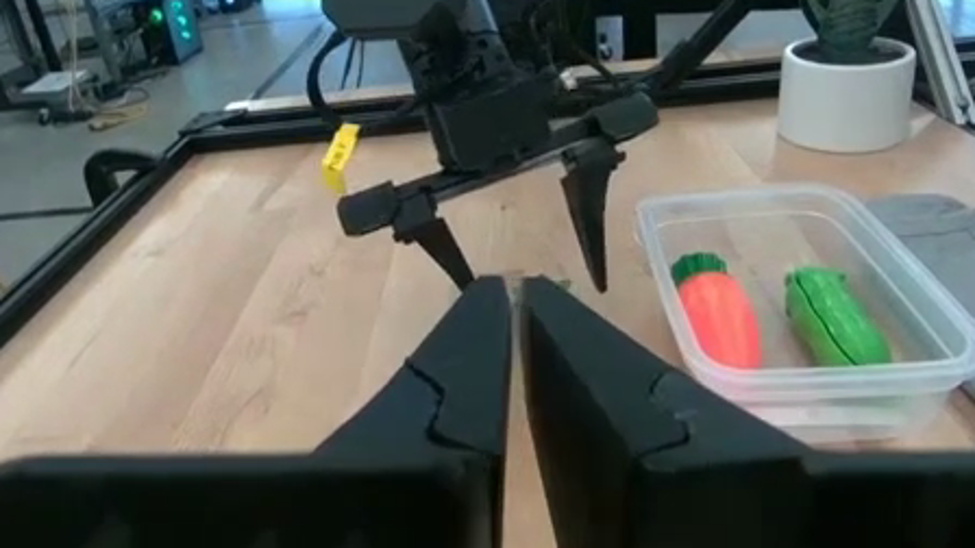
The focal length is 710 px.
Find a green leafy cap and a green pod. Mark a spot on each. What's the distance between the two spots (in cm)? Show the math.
Green leafy cap: at (701, 262), depth ≈ 38.5 cm
Green pod: at (832, 325), depth ≈ 33.6 cm
Gap in the image plane ≈ 5.2 cm
Depth gap = 38.5 - 33.6 = 4.9 cm
Total distance = sqrt(gap in the image plane^2 + depth gap^2) = sqrt(5.2^2 + 4.9^2) = 7.1 cm
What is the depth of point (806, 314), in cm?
35.2
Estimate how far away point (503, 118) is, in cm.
35.1
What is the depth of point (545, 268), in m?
0.472
